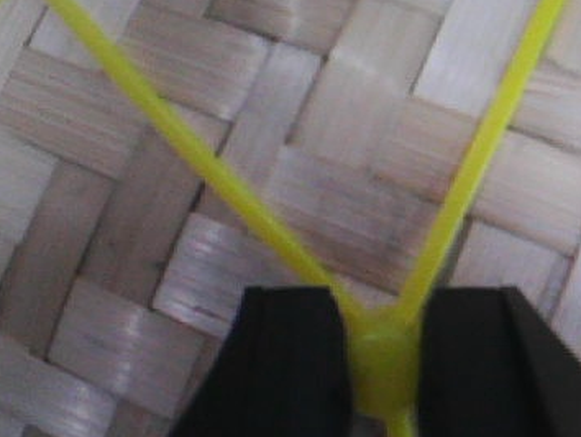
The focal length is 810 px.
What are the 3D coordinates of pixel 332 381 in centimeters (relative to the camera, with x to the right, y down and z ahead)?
(0.5, 2.0, 10.2)

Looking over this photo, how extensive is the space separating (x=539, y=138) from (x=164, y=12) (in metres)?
0.07

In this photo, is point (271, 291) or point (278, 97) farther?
point (278, 97)

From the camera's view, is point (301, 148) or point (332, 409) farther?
point (301, 148)

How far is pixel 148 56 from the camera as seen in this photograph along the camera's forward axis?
0.480 feet

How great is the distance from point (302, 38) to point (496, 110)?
0.04 metres

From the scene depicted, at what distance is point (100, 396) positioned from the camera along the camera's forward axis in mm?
140

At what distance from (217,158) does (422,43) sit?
4.1 centimetres

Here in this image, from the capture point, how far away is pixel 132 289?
14.1 centimetres

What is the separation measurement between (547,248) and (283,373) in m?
0.05

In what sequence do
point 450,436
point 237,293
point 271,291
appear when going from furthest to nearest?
point 237,293, point 271,291, point 450,436

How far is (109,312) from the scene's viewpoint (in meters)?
0.14

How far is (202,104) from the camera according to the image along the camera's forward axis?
14.3 cm

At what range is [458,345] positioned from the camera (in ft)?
0.35

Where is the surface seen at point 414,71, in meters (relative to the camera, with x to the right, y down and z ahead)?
(0.021, -0.025, 0.137)

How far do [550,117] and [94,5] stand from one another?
0.279 feet

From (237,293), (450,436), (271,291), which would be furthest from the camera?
(237,293)

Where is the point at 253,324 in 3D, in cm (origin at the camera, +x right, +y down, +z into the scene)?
(-0.5, 1.4, 11.0)

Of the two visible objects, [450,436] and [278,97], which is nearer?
[450,436]

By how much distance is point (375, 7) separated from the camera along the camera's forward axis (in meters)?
0.14

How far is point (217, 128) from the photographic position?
0.14 m

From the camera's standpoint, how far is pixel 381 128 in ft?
0.45
